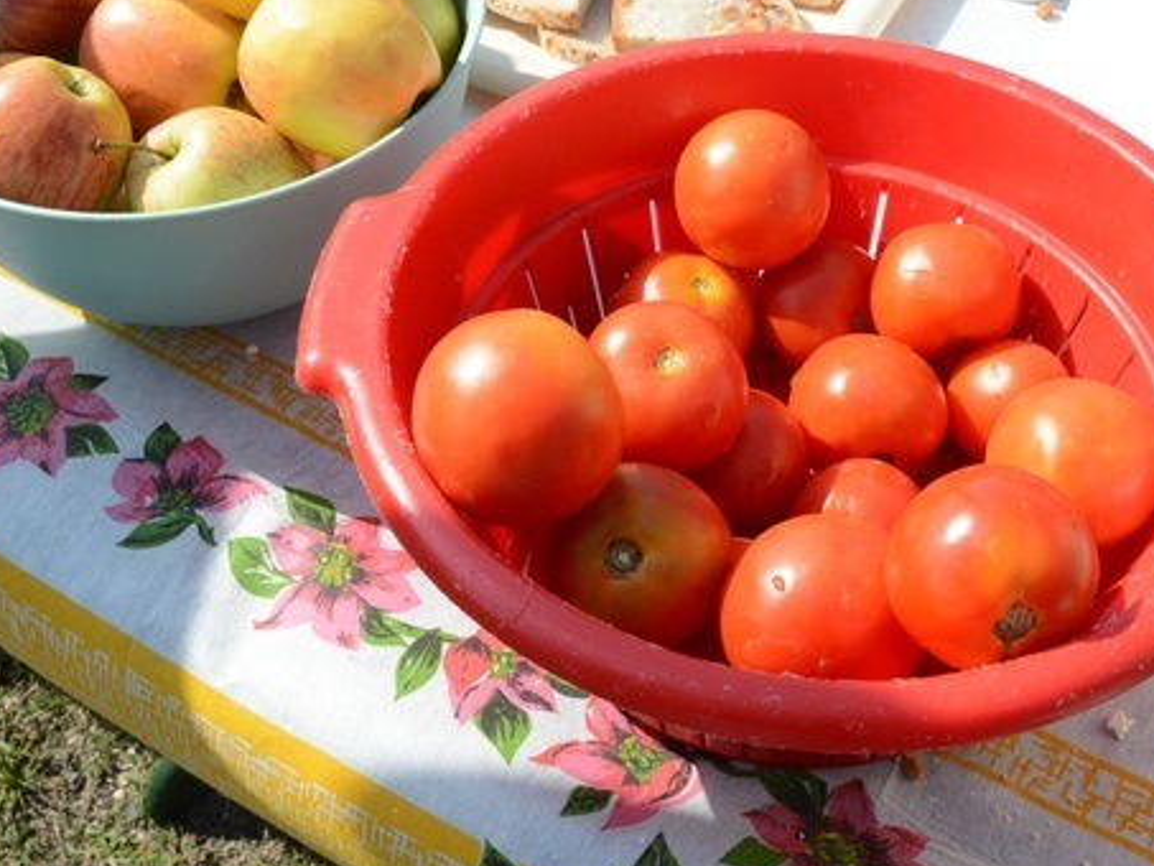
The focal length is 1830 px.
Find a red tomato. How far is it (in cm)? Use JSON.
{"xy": [518, 416], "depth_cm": 54.4}
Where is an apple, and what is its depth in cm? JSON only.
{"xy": [334, 59], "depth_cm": 67.2}
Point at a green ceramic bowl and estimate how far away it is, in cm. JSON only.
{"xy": [146, 243], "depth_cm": 65.9}
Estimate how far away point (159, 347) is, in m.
0.742
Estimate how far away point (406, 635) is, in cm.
64.3
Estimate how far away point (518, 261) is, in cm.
66.2
